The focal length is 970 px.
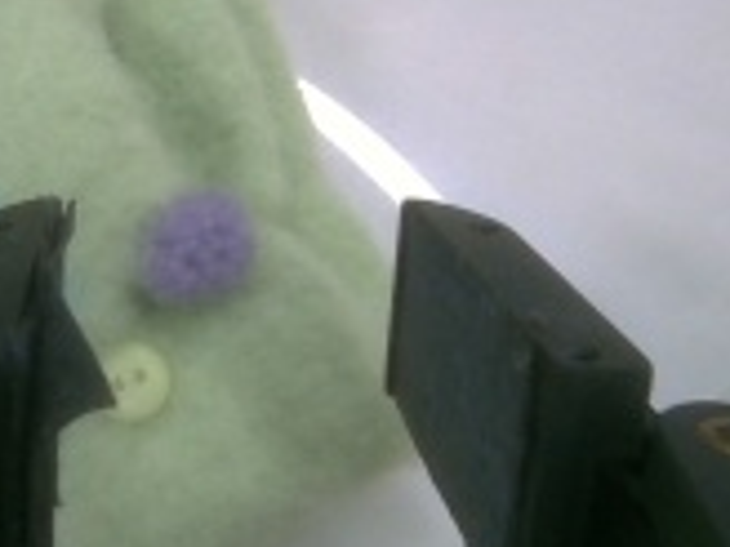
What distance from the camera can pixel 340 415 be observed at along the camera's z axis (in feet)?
0.430

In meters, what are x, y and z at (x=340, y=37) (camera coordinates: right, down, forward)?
(-0.005, -0.046, 0.188)

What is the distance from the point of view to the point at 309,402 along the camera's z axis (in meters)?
0.132

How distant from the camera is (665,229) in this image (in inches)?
6.93

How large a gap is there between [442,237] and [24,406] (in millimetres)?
41

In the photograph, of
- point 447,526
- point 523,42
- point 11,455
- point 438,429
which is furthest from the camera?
point 523,42

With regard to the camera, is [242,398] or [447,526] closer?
[242,398]

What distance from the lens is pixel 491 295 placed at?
3.21 inches

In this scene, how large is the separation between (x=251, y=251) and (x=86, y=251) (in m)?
0.023

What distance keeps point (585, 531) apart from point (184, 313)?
2.77 inches

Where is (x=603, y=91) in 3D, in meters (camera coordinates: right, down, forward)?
(0.041, -0.033, 0.183)

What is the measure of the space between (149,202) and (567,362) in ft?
0.245

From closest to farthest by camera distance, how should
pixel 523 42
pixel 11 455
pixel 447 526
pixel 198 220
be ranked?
pixel 11 455 → pixel 198 220 → pixel 447 526 → pixel 523 42

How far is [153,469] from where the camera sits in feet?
0.433

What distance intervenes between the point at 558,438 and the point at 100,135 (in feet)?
0.269

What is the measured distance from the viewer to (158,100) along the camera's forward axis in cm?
14.0

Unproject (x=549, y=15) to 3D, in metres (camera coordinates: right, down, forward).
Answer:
(0.033, -0.048, 0.188)

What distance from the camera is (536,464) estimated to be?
0.242ft

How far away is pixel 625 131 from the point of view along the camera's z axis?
18.1 centimetres

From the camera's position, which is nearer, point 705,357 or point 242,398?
point 242,398

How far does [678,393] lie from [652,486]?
10.2cm

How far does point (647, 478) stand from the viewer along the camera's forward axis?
0.236 ft

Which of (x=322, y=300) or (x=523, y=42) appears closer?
(x=322, y=300)
